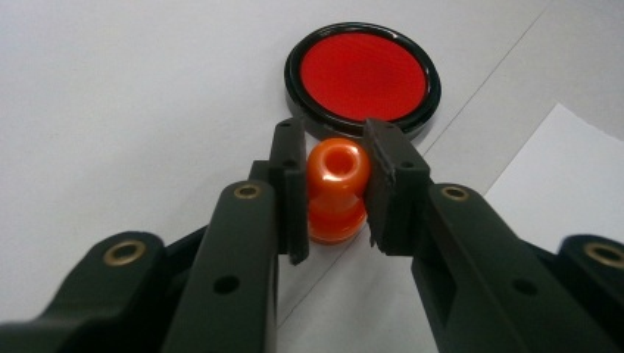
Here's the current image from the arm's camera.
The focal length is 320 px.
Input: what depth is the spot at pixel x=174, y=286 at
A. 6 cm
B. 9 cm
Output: A
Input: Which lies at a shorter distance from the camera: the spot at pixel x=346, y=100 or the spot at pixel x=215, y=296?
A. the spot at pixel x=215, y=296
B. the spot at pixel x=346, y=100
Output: A
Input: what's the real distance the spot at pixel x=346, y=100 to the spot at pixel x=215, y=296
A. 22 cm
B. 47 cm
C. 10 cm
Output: C
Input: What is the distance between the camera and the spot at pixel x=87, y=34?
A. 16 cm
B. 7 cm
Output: A
